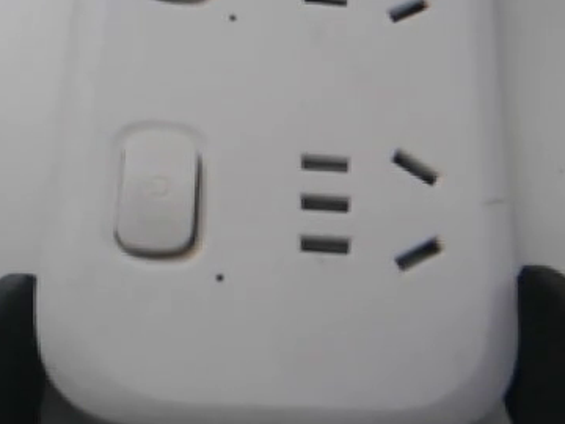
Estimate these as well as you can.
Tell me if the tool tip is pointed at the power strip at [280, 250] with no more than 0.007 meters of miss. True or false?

false

